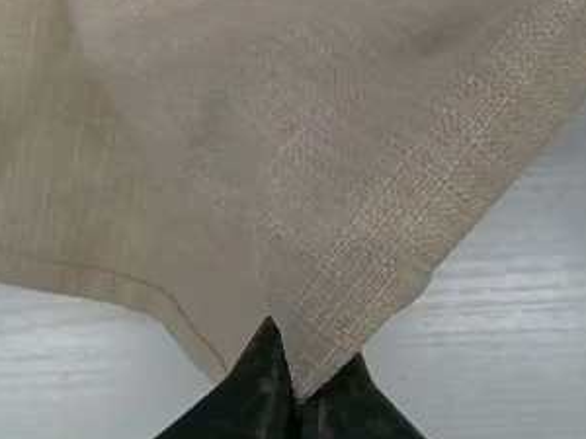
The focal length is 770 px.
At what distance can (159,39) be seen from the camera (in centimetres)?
21.2

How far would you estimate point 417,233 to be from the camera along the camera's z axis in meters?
0.117

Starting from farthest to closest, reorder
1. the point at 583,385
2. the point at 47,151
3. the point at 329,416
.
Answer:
1. the point at 583,385
2. the point at 47,151
3. the point at 329,416

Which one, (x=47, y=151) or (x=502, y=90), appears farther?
(x=47, y=151)

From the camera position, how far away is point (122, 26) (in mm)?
215

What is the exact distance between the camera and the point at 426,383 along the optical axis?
0.826 ft

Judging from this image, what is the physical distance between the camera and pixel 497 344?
24.8 cm

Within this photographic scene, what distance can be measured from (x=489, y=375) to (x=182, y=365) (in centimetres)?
10.1

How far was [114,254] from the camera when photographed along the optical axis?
0.234m

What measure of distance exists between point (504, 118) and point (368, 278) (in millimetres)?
35

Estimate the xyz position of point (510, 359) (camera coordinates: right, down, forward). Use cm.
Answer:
(7.3, 4.7, 24.9)

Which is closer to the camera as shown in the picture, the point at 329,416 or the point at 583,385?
the point at 329,416

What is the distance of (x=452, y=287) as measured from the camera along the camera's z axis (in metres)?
0.245

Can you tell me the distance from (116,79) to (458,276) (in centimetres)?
12.0

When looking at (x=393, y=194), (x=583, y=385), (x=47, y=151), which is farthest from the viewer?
(x=583, y=385)

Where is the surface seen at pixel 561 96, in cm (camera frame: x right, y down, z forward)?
(4.5, -2.1, 12.7)

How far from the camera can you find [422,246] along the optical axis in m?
0.117

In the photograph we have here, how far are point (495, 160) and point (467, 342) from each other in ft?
0.453

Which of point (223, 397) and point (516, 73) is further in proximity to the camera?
point (516, 73)

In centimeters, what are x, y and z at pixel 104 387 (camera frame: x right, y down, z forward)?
(-6.0, 5.4, 24.6)

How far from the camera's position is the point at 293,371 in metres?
0.110

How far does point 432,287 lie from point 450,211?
0.428ft

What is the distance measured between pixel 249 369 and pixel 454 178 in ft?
0.143
